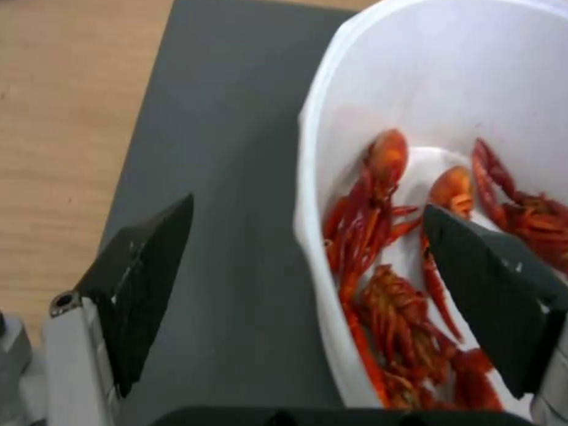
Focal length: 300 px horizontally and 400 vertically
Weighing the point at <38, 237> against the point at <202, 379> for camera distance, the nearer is the point at <202, 379>.
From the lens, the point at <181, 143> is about 0.249 meters away.
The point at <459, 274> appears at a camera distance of 0.104 meters.
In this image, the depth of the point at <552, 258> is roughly 0.184 meters.
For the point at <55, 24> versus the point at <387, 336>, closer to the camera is the point at <387, 336>.
